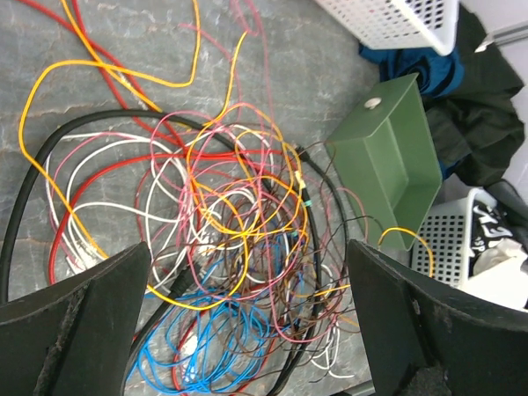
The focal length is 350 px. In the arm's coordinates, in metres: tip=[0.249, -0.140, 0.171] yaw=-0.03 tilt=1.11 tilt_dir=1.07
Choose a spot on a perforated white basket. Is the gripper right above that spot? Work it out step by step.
Perforated white basket: at (382, 21)
Where the gripper would land: (109, 239)
Gap right in the image ≈ 0.293 m
Gap up in the image ≈ 0.258 m
Image right, in the arm's axes = (cos(yaw), sin(yaw)) = (cos(-0.03), sin(-0.03)) = (1.000, -0.030)
Image up, in the arm's axes = (-sin(yaw), cos(yaw)) = (0.030, 1.000)
Move = gap right × image right + gap up × image up = 0.293 × (1.000, -0.030) + 0.258 × (0.030, 1.000) = (0.301, 0.249) m
New position = tip + move = (0.249, -0.140) + (0.301, 0.249) = (0.550, 0.109) m
Length of the move = √(0.301² + 0.249²) = 0.391 m
Lined up (within 0.02 m)? 0.391 ≥ 0.02, so no
